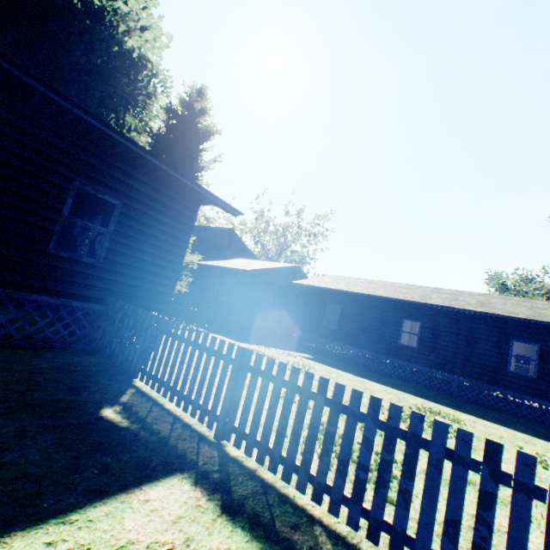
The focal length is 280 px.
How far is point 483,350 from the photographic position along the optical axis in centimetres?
1407

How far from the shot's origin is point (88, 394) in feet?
13.7

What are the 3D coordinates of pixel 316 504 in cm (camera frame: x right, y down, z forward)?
(43, 237, 285)

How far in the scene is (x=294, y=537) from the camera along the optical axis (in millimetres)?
2426

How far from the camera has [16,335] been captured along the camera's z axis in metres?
5.46

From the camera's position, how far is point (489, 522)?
6.95 ft

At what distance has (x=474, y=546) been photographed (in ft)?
6.99

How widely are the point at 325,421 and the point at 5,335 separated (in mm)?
7039

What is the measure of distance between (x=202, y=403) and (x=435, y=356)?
15.1 meters

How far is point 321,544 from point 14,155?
24.4ft

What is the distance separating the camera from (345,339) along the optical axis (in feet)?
59.9

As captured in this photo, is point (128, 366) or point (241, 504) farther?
point (128, 366)

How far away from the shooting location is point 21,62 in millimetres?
13570

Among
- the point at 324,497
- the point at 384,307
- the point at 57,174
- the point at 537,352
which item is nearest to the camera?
the point at 324,497

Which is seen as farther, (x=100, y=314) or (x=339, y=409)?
(x=100, y=314)

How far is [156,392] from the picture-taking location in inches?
186

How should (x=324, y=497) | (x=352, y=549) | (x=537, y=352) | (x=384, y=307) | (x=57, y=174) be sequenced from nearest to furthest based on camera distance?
1. (x=352, y=549)
2. (x=324, y=497)
3. (x=57, y=174)
4. (x=537, y=352)
5. (x=384, y=307)

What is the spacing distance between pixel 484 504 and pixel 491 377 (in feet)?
49.1

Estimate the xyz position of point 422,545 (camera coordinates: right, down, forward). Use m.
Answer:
(1.23, 2.26, 2.30)

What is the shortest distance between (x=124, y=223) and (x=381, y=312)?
50.3ft

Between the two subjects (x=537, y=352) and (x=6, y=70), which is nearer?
(x=6, y=70)

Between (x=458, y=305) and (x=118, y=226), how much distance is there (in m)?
15.9

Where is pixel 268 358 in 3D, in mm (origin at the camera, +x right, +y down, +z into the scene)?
(-85, 1107, 3633)
